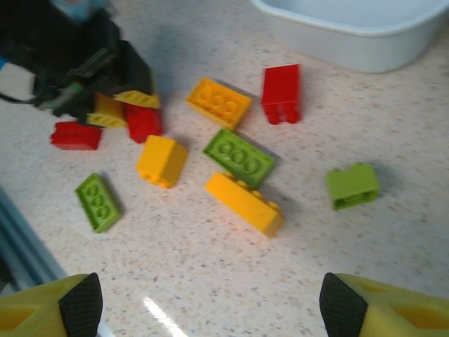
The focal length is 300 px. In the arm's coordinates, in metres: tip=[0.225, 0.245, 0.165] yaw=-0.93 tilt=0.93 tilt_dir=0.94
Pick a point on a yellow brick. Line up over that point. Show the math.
Yellow brick: pixel (246, 202)
Going straight down, the gripper lands at: (287, 299)
Error right in the image ≈ -0.018 m
Error up in the image ≈ 0.070 m
Image right, in the arm's axes = (cos(yaw), sin(yaw)) = (cos(-0.93), sin(-0.93)) = (0.598, -0.802)
Image up, in the arm's axes = (-sin(yaw), cos(yaw)) = (0.802, 0.598)
Move = error right * image right + error up * image up = -0.018 * (0.598, -0.802) + 0.070 * (0.802, 0.598) = (0.045, 0.056) m
Target = tip + move = (0.225, 0.245) + (0.045, 0.056) = (0.270, 0.301) m
Distance to move = sqrt(0.045^2 + 0.056^2) = 0.072 m
Lined up already (within 0.02 m)? 0.072 >= 0.02, so no
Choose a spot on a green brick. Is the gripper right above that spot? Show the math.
Green brick: pixel (234, 154)
Going straight down, the gripper lands at: (287, 299)
Error right in the image ≈ -0.032 m
Error up in the image ≈ 0.124 m
Image right, in the arm's axes = (cos(yaw), sin(yaw)) = (cos(-0.93), sin(-0.93)) = (0.598, -0.802)
Image up, in the arm's axes = (-sin(yaw), cos(yaw)) = (0.802, 0.598)
Move = error right * image right + error up * image up = -0.032 * (0.598, -0.802) + 0.124 * (0.802, 0.598) = (0.080, 0.100) m
Target = tip + move = (0.225, 0.245) + (0.080, 0.100) = (0.305, 0.345) m
Distance to move = sqrt(0.080^2 + 0.100^2) = 0.128 m
Lined up (within 0.02 m)? 0.128 >= 0.02, so no
